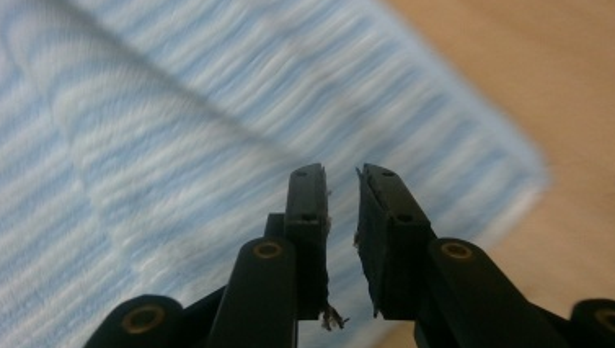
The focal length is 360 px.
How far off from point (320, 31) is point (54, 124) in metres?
0.14

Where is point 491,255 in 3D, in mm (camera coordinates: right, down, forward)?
(84, 37, 160)

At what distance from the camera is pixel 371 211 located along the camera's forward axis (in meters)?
0.09

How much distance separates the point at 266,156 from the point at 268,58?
0.166 ft

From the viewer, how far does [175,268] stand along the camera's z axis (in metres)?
0.16

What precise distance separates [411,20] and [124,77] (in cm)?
14.8

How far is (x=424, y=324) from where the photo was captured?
0.08 metres

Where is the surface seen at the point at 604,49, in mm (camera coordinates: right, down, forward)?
(152, -63, 182)

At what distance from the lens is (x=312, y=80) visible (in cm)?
17.6

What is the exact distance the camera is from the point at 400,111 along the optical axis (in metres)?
0.17

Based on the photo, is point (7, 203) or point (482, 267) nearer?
point (482, 267)

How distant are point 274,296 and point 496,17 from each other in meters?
0.19

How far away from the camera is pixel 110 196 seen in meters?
0.16

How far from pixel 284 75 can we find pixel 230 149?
1.79 inches

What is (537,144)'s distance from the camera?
17.1 cm

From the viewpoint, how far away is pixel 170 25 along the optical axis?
182 millimetres

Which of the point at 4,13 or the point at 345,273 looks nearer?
the point at 345,273

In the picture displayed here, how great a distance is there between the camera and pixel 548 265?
0.16m

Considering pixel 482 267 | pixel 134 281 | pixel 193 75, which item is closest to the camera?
pixel 482 267

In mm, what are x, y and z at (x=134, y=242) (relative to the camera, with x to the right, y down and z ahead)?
(-78, 31, 159)

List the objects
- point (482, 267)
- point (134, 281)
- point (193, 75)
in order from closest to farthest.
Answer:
point (482, 267), point (134, 281), point (193, 75)

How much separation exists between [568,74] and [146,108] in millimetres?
211

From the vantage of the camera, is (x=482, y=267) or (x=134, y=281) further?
(x=134, y=281)
